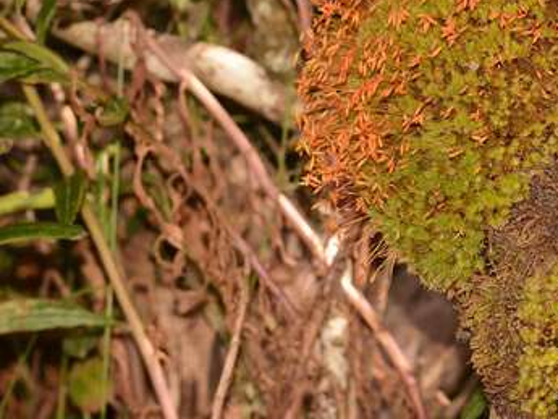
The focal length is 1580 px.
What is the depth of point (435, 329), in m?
0.56
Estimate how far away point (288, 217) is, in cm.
48.6
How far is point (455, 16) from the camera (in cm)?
35.4
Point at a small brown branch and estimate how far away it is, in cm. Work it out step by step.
Location: (194, 57)
Edge pixels: (55, 28), (295, 102)
Size in pixels = sqrt((295 - 55)**2 + (102 - 28)**2) = 251 px
Actual size ~ 8.0 cm
Distance = focal length * actual size / size in pixels = 1580 * 8.0 / 251 = 50.4 cm
